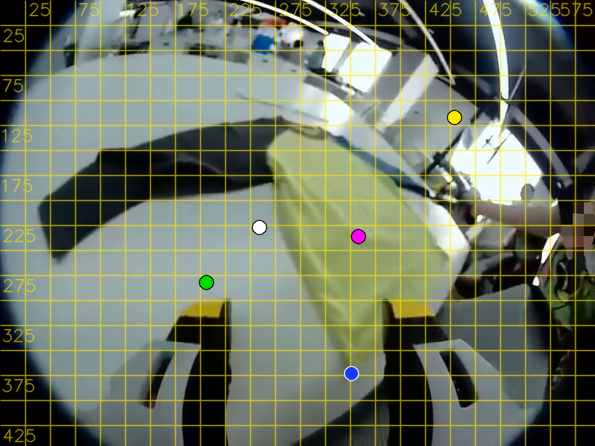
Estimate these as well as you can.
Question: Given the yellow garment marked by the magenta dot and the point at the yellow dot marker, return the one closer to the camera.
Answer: the yellow garment marked by the magenta dot

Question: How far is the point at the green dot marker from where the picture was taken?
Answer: 13.2 centimeters

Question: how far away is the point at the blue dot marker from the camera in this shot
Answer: 13.5 centimeters

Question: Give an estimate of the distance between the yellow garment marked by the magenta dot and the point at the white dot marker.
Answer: 13.0 centimeters

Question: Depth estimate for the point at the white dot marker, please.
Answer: 19.1 centimeters

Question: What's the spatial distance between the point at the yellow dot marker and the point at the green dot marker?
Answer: 501.1 centimeters

